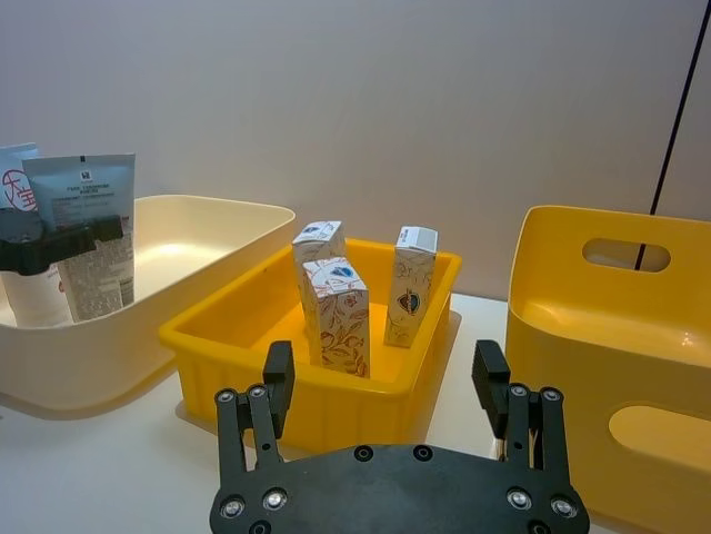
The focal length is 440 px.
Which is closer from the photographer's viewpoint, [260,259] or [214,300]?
[214,300]

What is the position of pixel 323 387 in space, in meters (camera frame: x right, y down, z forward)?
(-0.019, 0.069, 0.251)

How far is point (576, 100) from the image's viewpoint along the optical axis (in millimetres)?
422

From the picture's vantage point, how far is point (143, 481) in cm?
27.4

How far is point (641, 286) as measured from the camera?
0.452m

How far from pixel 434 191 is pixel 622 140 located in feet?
0.628

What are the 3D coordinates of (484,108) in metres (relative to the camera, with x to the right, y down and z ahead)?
(0.133, -0.165, 0.453)

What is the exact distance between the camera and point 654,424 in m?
0.336

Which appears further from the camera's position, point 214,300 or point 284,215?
point 284,215

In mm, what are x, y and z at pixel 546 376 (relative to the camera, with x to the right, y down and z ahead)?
(98, 57, 225)

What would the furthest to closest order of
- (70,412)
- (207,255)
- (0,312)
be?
1. (207,255)
2. (0,312)
3. (70,412)

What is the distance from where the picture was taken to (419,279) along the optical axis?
0.378 m

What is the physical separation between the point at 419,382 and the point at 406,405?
6.1 cm

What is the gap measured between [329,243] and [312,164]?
0.201 m

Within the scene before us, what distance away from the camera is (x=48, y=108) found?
2.216ft

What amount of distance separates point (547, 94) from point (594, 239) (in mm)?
160

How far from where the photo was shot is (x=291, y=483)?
0.111 m

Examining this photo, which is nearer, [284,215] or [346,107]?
[346,107]

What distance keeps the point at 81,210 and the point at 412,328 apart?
0.299 metres

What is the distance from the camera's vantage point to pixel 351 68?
0.485m

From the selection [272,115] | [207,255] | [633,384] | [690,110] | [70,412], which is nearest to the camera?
[633,384]

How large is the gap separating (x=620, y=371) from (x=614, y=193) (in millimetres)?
298

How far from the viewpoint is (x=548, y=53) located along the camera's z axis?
41.6 centimetres
